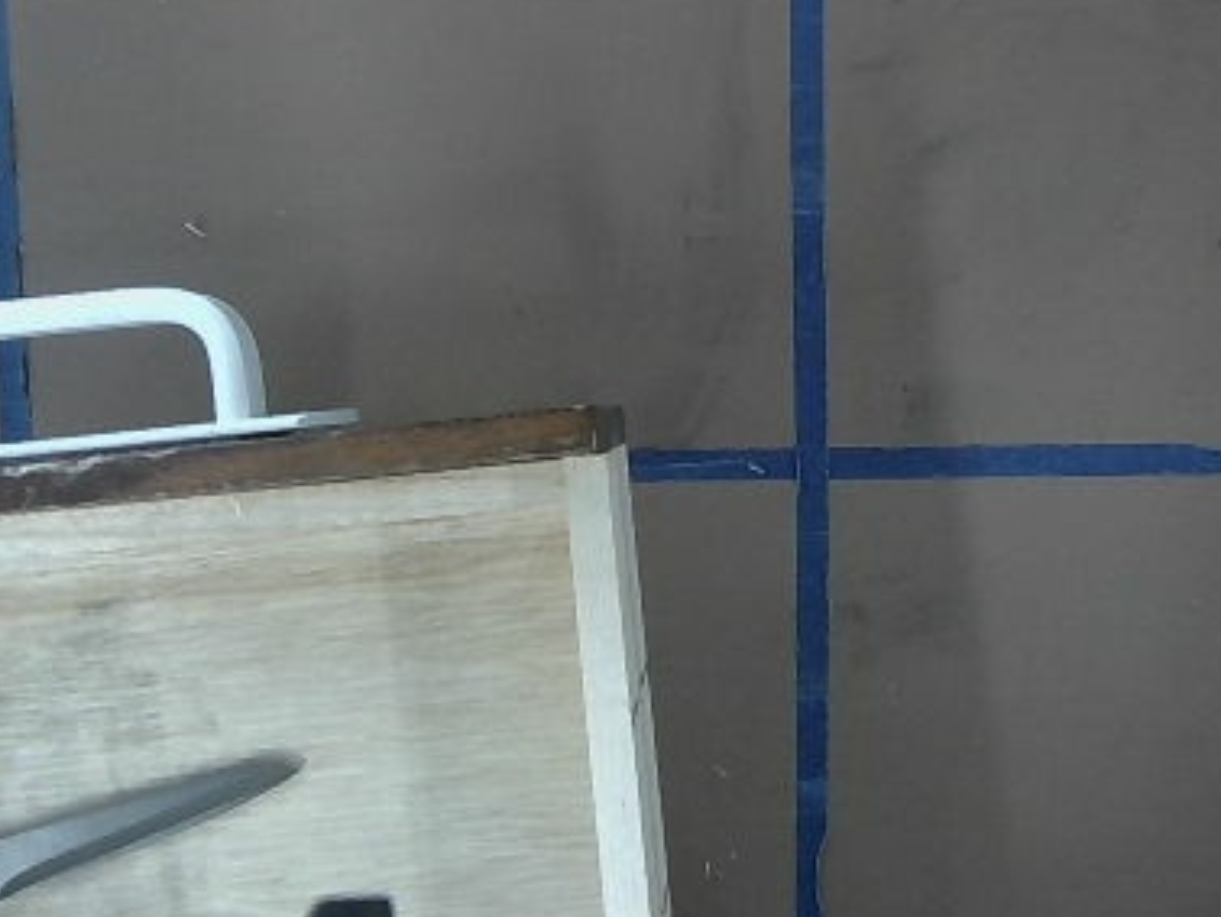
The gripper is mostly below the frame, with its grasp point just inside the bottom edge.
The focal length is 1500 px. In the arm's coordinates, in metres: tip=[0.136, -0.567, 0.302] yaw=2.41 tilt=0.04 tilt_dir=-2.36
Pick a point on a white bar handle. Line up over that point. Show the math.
White bar handle: at (212, 319)
Where the gripper would land: (778, 498)
Error right in the picture: about -0.122 m
Error up in the picture: about 0.061 m
Picture right, in the arm's axes = (cos(yaw), sin(yaw)) = (cos(2.41), sin(2.41)) = (-0.744, 0.668)
Picture up, in the arm's axes = (-sin(yaw), cos(yaw)) = (-0.668, -0.744)
Move = error right * picture right + error up * picture up = -0.122 * (-0.744, 0.668) + 0.061 * (-0.668, -0.744) = (0.050, -0.127) m
New position = tip + move = (0.136, -0.567) + (0.050, -0.127) = (0.186, -0.694) m
Length of the move = sqrt(0.050^2 + (-0.127)^2) = 0.136 m
Lined up before the move (within 0.02 m)? 0.136 >= 0.02, so no
